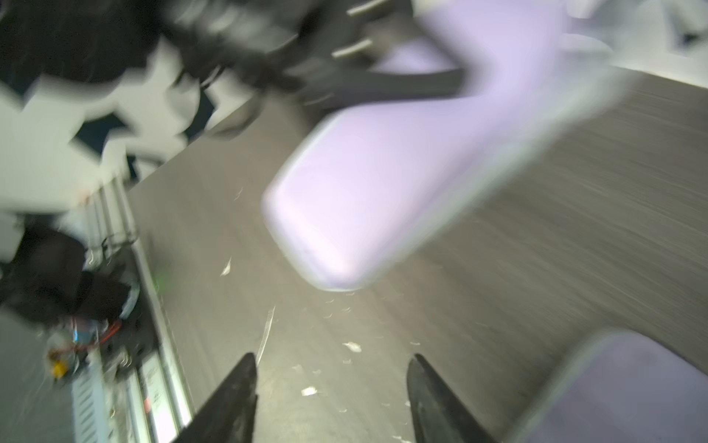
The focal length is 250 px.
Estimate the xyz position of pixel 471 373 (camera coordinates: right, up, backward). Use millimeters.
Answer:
(120, -129, -228)

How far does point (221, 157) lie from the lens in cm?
52.5

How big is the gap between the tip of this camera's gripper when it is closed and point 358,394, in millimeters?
188

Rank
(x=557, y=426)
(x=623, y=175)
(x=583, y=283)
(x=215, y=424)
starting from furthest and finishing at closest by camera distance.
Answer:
(x=623, y=175), (x=583, y=283), (x=557, y=426), (x=215, y=424)

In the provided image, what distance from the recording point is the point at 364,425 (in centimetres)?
23.5

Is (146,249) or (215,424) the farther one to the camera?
(146,249)

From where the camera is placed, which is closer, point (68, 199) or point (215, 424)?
point (215, 424)

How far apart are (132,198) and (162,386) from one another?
42.0 centimetres

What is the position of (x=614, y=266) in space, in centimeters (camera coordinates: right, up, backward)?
(25.8, -3.7, -23.3)

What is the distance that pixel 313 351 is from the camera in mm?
281

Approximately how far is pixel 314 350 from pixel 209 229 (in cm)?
27.7

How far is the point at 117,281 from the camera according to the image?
0.376 m

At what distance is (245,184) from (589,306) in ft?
1.596

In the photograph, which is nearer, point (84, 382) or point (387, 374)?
point (387, 374)

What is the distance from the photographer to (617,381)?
19.7 cm

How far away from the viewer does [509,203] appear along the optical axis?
0.292 m

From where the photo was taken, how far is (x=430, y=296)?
0.270 metres

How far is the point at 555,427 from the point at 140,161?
2.508 feet

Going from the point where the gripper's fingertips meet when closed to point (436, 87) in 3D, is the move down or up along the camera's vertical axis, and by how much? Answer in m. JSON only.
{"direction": "up", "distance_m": 0.110}

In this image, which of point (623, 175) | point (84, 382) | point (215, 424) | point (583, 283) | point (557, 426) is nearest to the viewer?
point (215, 424)

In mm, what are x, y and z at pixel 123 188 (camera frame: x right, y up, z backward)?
(-487, 75, -554)

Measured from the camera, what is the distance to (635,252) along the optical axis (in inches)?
9.18

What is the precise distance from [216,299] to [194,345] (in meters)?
0.058

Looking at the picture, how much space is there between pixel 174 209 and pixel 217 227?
0.437 ft

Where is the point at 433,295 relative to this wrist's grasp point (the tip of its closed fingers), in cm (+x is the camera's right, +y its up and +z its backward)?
(9.9, -2.2, -17.5)

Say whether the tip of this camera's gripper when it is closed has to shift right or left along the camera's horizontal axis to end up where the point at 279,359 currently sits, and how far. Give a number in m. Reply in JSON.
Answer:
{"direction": "left", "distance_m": 0.072}

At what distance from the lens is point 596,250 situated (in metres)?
0.243
